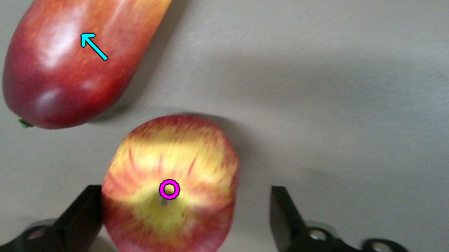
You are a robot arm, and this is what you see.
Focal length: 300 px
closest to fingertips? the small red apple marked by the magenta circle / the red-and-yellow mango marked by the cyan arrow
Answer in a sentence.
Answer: The fingertips lie closer to one of the small red apple marked by the magenta circle and the red-and-yellow mango marked by the cyan arrow: the small red apple.
